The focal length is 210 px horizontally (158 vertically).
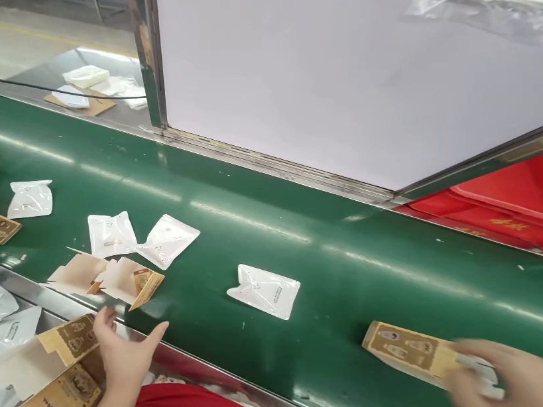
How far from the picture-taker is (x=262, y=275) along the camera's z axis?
0.47 m

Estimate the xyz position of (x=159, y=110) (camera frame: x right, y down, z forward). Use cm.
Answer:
(-31.5, -36.6, 55.4)

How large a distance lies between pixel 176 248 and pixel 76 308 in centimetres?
25.8

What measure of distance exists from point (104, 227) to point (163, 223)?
0.14 meters

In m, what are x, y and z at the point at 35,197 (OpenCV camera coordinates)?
(-0.590, -0.025, 0.371)

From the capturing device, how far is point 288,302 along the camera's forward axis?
0.49m

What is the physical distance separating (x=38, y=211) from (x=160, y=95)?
1.739 feet

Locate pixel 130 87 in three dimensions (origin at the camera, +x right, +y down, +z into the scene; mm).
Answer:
(-569, -658, 755)

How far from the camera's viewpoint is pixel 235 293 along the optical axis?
0.44 meters

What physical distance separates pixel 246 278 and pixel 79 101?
3.136 feet

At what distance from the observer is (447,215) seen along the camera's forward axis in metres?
0.85

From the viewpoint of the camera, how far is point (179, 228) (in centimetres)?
45.0

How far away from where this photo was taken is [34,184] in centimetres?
37.6

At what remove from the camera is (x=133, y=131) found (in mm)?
630

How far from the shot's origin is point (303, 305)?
502mm

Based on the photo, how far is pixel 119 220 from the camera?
16.62 inches
